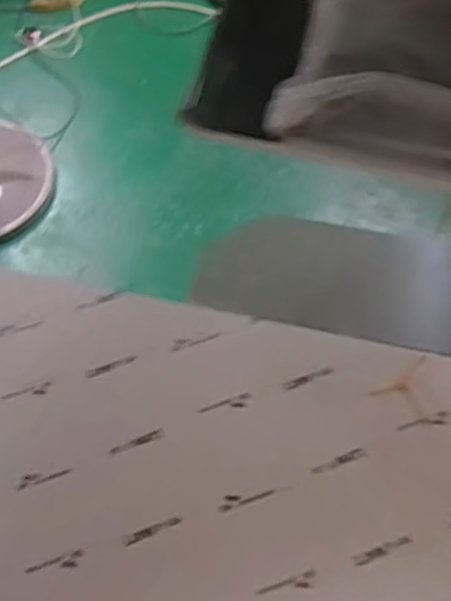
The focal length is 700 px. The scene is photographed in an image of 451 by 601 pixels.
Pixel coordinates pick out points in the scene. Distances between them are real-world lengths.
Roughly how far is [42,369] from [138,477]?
11.1cm

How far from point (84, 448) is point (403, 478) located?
0.226 m

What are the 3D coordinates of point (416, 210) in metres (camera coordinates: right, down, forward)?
(0.478, -0.239, 1.878)

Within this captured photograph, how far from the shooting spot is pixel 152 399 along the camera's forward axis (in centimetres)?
55.3

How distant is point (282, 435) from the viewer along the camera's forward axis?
21.64 inches

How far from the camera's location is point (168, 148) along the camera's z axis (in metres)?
1.912

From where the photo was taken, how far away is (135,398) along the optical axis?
0.551m

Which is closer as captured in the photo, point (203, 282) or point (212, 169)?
point (203, 282)

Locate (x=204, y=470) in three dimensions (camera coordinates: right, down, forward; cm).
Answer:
(-1.8, 12.0, 53.0)

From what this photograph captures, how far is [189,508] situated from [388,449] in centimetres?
15.2

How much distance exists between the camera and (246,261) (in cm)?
65.4

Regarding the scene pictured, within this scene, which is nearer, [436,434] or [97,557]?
[97,557]

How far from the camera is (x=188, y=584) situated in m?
0.494

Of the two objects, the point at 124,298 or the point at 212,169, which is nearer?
the point at 124,298

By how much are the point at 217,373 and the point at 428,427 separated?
15.8 cm

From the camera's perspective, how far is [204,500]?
0.519m

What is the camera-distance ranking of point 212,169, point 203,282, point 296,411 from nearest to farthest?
point 296,411
point 203,282
point 212,169

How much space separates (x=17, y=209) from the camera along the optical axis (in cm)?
174.0

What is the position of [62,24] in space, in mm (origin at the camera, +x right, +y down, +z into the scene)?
(-533, -905, 2158)

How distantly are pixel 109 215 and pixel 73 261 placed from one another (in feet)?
0.521

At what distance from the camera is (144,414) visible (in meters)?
0.546

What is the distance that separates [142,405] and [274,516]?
12.0 centimetres

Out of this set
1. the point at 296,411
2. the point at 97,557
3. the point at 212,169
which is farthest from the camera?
the point at 212,169
